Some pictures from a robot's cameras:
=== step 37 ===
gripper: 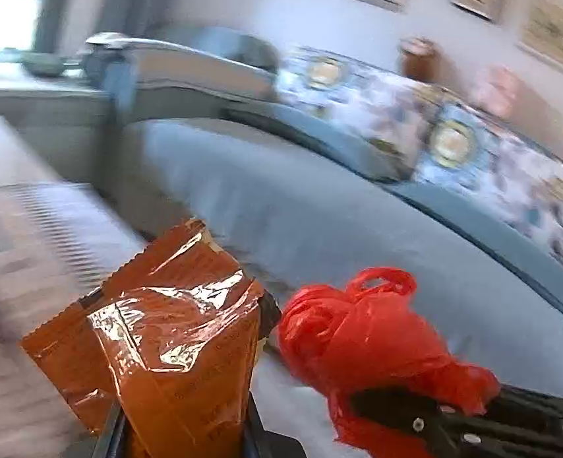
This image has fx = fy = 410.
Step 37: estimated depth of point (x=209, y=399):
95mm
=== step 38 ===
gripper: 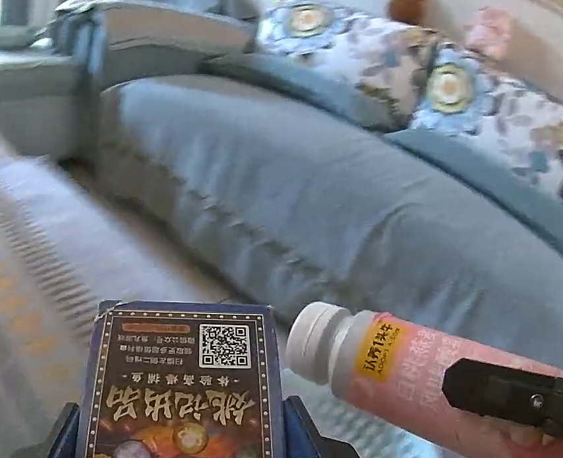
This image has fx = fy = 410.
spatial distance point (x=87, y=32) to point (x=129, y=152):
499mm
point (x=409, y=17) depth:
1384mm
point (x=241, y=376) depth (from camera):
109mm
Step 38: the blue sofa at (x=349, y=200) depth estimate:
783mm
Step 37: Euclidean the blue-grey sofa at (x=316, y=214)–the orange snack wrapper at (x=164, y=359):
819mm
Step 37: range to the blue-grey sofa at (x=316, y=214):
909mm
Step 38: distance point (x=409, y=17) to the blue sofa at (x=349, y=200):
1060mm
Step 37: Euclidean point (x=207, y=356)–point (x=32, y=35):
2683mm
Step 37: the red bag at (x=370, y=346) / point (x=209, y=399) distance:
98mm
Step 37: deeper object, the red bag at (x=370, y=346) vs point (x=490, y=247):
Point (x=490, y=247)
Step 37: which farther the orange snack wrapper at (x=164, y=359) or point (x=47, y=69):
Point (x=47, y=69)
